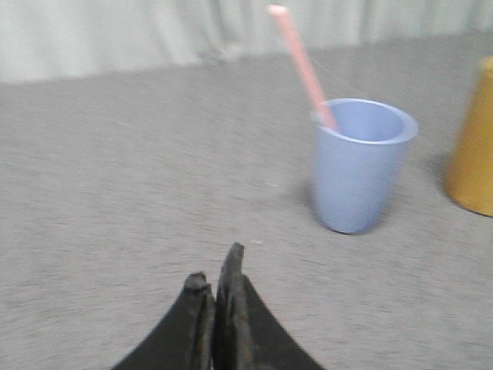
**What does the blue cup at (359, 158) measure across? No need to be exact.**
Just about 7 centimeters.

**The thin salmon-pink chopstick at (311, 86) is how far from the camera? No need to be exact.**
About 35 centimeters from the camera.

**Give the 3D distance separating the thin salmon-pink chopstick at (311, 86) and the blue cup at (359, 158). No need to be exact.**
They're about 7 centimeters apart.

